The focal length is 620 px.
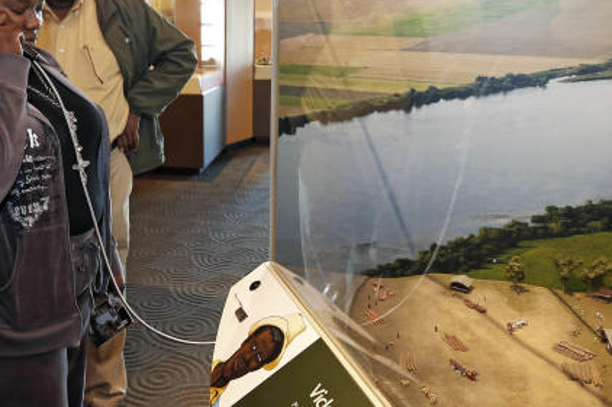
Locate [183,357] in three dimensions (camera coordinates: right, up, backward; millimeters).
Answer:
(-575, -703, -2839)

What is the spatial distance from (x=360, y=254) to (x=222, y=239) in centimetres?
338

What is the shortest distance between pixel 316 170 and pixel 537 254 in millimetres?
620

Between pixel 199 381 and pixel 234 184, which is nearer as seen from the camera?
pixel 199 381

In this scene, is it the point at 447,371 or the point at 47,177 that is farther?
the point at 47,177

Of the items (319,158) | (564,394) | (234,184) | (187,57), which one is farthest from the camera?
(234,184)

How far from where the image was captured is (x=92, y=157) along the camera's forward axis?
131 centimetres

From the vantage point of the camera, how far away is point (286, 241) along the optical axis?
1612mm

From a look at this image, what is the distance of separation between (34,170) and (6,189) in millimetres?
128

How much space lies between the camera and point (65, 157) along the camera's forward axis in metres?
1.22

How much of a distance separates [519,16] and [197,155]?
18.8 ft

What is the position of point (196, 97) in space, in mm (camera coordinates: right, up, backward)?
(-1137, 1084, -6214)

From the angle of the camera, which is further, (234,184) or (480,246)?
(234,184)

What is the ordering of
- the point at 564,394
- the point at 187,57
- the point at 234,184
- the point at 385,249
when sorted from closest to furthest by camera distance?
1. the point at 564,394
2. the point at 385,249
3. the point at 187,57
4. the point at 234,184

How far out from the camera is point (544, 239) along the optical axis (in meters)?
0.81

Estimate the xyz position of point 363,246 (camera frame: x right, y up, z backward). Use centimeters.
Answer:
(10, -8, -119)

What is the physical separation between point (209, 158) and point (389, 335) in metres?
5.81

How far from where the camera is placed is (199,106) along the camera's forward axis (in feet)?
20.4

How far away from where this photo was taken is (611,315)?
74 centimetres

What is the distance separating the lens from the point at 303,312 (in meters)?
1.35

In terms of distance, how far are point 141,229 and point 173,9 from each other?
9.12ft

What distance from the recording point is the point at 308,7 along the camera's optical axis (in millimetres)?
1284

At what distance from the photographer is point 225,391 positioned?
1348 millimetres
